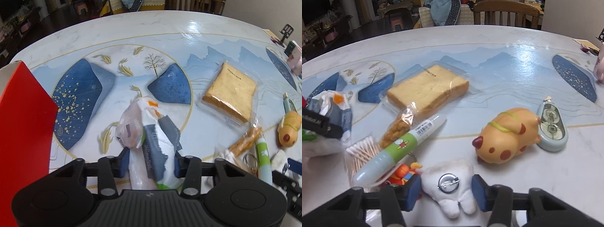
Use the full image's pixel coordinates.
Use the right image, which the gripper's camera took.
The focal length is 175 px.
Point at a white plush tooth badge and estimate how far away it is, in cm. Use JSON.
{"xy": [451, 183], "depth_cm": 14.2}
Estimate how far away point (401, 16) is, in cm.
274.9
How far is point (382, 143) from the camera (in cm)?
19.8
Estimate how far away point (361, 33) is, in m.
3.030
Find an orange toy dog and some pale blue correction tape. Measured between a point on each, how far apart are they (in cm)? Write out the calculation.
Orange toy dog: pixel (507, 136), depth ≈ 16.4 cm
Pale blue correction tape: pixel (552, 124), depth ≈ 20.2 cm
Offset across the image ≈ 8.2 cm
Depth offset = 20.2 - 16.4 = 3.8 cm
Distance = √(offset across the image² + depth offset²) = √(8.2² + 3.8²) = 9.0 cm
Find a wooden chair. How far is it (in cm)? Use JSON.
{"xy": [506, 6], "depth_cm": 81.2}
